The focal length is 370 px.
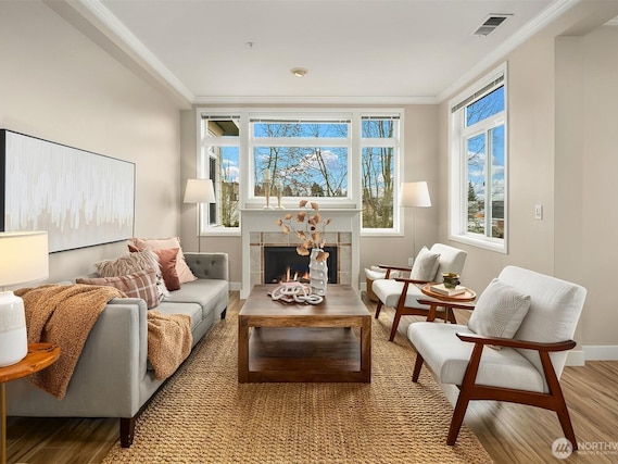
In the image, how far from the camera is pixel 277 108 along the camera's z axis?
5310 millimetres

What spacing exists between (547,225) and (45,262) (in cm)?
341

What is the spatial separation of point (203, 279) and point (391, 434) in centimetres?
256

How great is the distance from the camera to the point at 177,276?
3485mm

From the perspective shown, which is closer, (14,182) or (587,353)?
(14,182)

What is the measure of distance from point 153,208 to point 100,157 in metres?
1.29

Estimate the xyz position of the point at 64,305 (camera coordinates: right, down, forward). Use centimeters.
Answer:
(-126, 38, 190)

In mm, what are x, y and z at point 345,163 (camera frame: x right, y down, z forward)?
(540, -1010, 5504)

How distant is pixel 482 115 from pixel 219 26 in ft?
9.93

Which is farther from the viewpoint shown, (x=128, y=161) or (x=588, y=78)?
(x=128, y=161)

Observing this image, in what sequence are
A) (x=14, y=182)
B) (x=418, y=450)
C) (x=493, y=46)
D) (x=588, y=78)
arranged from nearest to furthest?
1. (x=418, y=450)
2. (x=14, y=182)
3. (x=588, y=78)
4. (x=493, y=46)

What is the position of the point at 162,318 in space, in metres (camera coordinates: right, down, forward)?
(-0.94, 0.55, 2.36)

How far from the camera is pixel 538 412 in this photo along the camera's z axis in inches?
89.9

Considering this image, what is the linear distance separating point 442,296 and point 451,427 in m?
0.96

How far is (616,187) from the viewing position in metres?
3.01

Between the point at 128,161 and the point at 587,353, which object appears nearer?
the point at 587,353

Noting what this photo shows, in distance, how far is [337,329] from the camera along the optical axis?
3.44 meters

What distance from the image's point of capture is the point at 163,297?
3.10 meters

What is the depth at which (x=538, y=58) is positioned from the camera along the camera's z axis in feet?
10.3

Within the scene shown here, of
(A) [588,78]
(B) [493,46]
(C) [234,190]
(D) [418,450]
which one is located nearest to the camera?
(D) [418,450]

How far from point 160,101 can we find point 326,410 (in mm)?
4001

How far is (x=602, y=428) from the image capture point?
212cm

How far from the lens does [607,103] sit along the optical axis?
2.99 meters
